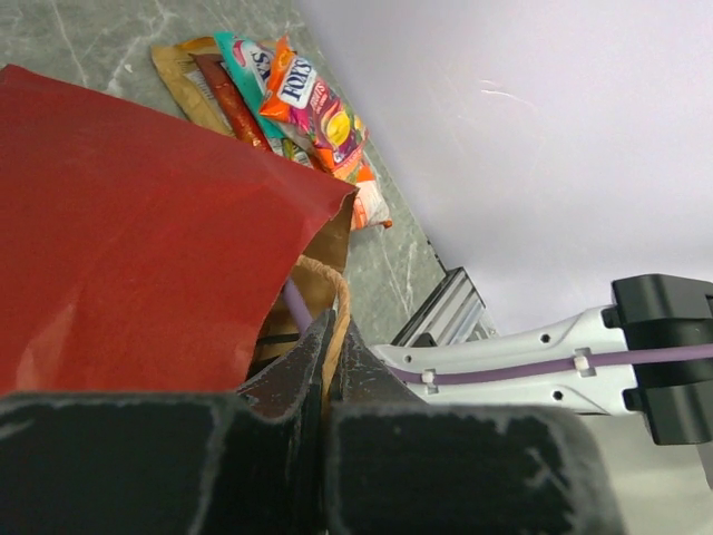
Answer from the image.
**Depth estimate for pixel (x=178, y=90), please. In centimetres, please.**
48.7

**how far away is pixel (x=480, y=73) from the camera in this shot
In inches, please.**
25.5

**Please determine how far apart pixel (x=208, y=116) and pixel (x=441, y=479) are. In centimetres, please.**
52.3

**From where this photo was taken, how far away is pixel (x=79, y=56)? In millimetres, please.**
430

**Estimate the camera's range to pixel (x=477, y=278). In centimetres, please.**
82.2

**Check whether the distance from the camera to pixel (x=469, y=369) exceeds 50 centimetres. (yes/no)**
no

